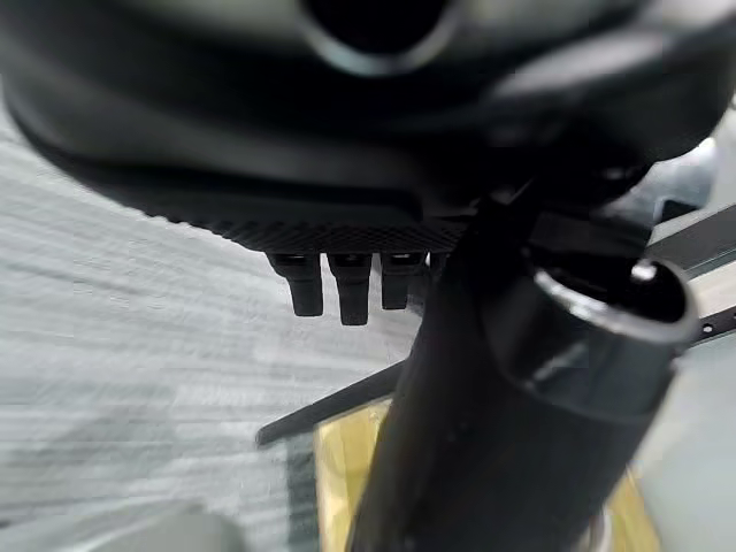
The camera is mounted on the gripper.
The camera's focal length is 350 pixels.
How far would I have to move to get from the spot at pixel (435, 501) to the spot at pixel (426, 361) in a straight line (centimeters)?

2.8 centimeters

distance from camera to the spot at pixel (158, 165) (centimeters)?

5.3 centimeters

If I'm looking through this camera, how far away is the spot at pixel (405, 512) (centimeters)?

7.5 centimeters

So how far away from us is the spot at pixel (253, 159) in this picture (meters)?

0.052 meters

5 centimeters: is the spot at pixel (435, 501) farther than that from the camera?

Yes

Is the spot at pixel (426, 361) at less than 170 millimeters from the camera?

Yes

